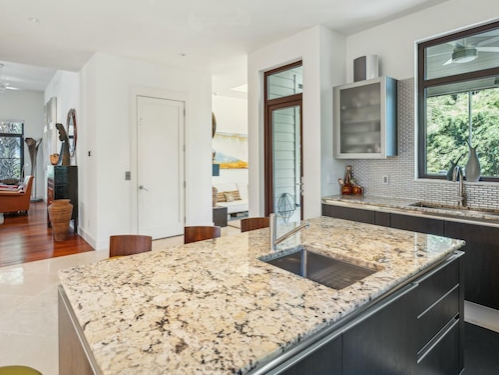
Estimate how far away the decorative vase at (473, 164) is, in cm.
291.2
